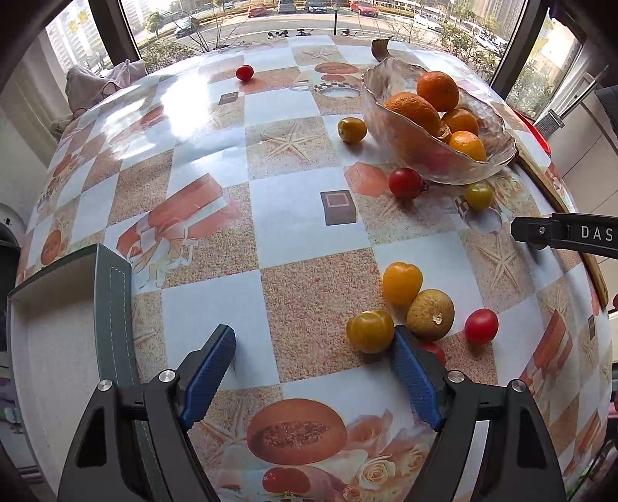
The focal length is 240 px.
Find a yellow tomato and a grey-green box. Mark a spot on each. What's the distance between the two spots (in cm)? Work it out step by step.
Yellow tomato: pixel (370, 331), depth ≈ 10.0 cm
Grey-green box: pixel (112, 301), depth ≈ 10.2 cm
Difference in the image plane ≈ 14.2 cm
Depth difference = 10.2 - 10.0 = 0.2 cm
Distance = √(difference in the image plane² + depth difference²) = √(14.2² + 0.2²) = 14.2 cm
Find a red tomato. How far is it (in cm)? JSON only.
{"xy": [481, 325], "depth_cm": 10.3}
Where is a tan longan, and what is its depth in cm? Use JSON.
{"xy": [430, 315], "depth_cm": 10.1}
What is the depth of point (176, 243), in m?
0.136
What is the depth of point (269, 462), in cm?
9.4
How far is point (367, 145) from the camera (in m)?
0.163
